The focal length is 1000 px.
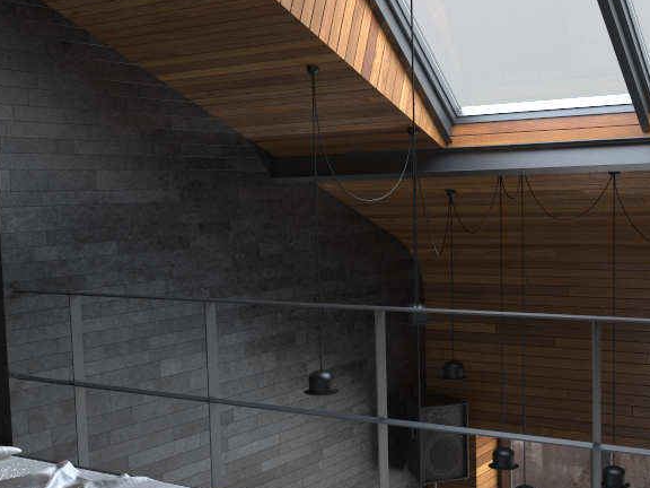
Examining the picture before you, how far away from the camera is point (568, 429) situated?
8.50 m

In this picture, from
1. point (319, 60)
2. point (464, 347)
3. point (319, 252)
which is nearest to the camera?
point (319, 60)

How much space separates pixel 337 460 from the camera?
8052mm

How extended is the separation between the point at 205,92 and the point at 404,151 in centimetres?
138

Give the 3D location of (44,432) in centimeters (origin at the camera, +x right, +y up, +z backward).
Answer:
(-158, -106, -560)

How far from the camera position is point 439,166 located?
21.7ft

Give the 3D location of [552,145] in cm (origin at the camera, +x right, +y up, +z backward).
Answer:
(140, 61, -619)

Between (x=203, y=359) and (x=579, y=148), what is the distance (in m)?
2.79

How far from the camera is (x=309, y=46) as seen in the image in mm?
5533

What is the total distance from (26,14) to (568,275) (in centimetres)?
487

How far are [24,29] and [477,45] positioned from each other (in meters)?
2.62

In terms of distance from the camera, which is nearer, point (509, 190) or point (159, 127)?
point (159, 127)

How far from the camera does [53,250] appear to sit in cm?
567

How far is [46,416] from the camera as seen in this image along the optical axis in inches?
221

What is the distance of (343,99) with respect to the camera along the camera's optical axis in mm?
6136

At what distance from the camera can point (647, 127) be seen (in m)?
5.83

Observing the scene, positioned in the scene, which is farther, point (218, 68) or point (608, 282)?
point (608, 282)

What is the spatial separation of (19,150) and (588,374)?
510 centimetres

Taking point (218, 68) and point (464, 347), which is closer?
point (218, 68)

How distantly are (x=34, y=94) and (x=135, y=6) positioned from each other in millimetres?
746

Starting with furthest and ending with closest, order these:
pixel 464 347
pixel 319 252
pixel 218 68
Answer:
pixel 464 347 > pixel 319 252 > pixel 218 68

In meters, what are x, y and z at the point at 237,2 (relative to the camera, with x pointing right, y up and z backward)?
(-0.45, 1.23, -5.20)

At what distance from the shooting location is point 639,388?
8.14 m
